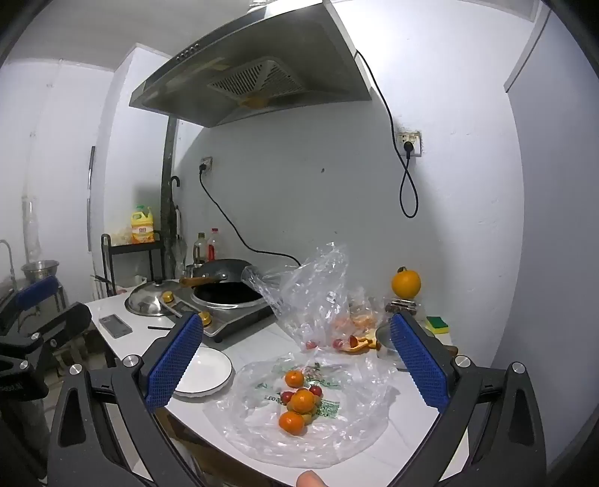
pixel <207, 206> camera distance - 1.17 metres
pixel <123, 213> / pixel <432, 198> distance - 1.58 metres
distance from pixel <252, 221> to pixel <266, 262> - 0.19 metres
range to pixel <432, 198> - 0.69 metres
